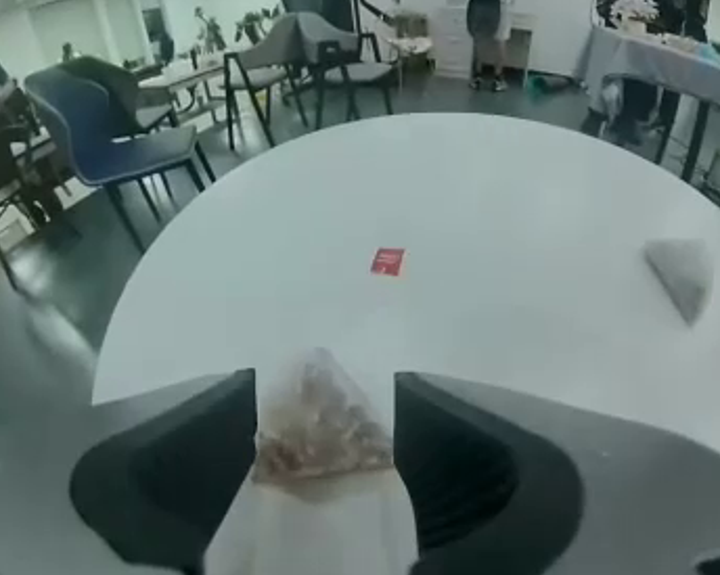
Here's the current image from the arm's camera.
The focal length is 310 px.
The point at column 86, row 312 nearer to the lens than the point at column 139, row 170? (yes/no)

No.

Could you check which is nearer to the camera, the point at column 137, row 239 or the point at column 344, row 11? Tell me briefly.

The point at column 137, row 239, I think.

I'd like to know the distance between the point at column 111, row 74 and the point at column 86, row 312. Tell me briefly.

Just about 102.3 centimetres.

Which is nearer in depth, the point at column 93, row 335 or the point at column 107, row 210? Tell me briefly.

The point at column 93, row 335 is closer to the camera.

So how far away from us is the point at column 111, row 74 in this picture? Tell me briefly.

Approximately 88.7 centimetres.

